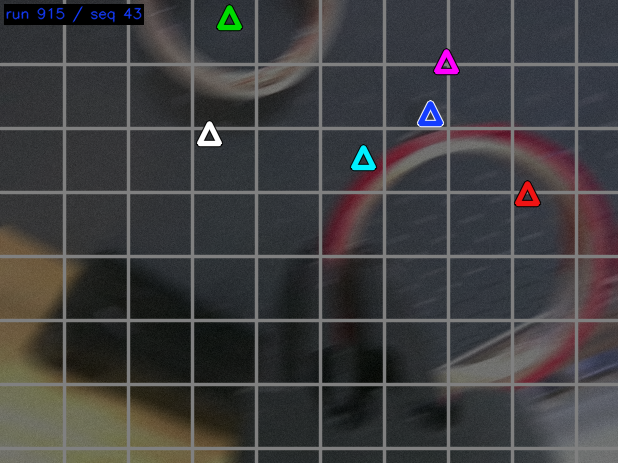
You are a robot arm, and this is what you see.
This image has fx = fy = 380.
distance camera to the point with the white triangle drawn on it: 23 cm
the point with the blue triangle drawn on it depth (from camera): 24 cm
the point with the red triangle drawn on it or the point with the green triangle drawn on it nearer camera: The point with the green triangle drawn on it
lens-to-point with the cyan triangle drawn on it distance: 25 cm
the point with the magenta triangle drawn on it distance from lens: 22 cm
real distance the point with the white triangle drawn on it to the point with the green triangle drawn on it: 7 cm
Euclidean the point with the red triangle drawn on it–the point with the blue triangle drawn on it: 10 cm
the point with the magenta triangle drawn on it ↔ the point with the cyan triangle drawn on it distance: 7 cm
